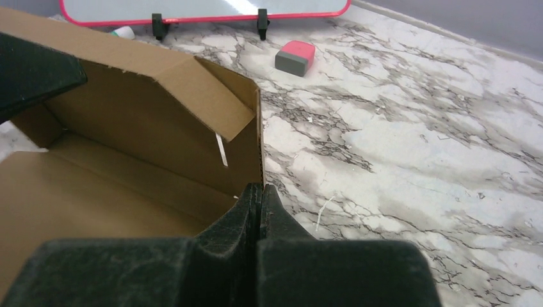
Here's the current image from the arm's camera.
Looking at the pink eraser, how wide is it? I need it in cm. Digits only. Answer: 4.7
Judging from the image, how far is the cardboard at x=130, y=178 from the pink eraser at x=294, y=57? I need it in cm. Digits only. Answer: 24.1
the pink eraser vs the cardboard at x=130, y=178, which is further away Answer: pink eraser
